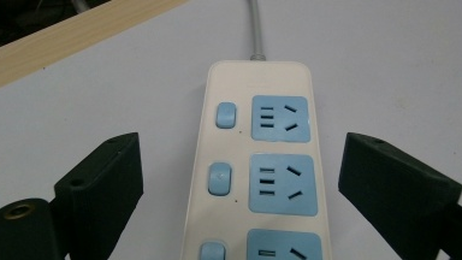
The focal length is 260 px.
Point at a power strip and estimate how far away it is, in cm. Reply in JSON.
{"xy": [256, 243], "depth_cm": 12.3}
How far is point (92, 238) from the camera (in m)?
0.070
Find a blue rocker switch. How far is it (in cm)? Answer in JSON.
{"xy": [219, 178], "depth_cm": 14.0}
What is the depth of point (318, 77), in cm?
21.3
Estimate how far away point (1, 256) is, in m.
0.052
